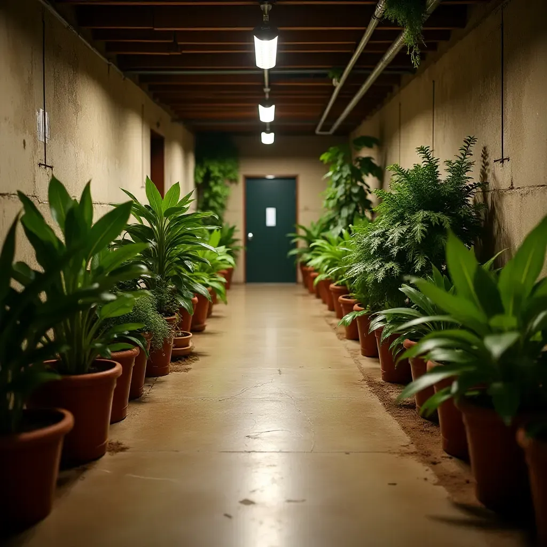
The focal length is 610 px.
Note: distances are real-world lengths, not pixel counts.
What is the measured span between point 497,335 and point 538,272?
15.2 inches

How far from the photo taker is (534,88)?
3350 mm

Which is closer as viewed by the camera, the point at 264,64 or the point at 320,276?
the point at 264,64

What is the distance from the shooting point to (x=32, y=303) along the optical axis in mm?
2301

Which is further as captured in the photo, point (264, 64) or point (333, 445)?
point (264, 64)

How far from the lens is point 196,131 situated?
1088cm

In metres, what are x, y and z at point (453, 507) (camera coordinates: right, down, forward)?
(0.67, 0.87, 2.29)

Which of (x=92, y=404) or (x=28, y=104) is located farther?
(x=28, y=104)

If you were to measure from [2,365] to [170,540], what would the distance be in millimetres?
844

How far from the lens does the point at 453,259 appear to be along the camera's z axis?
2.27 metres

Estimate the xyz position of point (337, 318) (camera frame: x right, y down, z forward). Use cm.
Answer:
(73, 51, 702)

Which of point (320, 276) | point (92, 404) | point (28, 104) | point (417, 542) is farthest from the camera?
point (320, 276)

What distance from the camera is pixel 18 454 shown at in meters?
2.09

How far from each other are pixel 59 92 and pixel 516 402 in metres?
3.51

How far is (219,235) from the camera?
7.04 m

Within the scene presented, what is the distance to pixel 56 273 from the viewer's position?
2.21 meters

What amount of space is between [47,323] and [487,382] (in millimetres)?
1634

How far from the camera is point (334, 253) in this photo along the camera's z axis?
280 inches

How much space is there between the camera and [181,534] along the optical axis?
2.07 metres

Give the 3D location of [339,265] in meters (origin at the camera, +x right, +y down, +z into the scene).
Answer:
(0.71, -0.08, 6.64)

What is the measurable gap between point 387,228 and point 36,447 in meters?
2.76

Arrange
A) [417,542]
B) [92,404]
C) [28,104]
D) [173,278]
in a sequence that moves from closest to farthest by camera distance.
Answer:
1. [417,542]
2. [92,404]
3. [28,104]
4. [173,278]

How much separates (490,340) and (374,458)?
1.09 metres
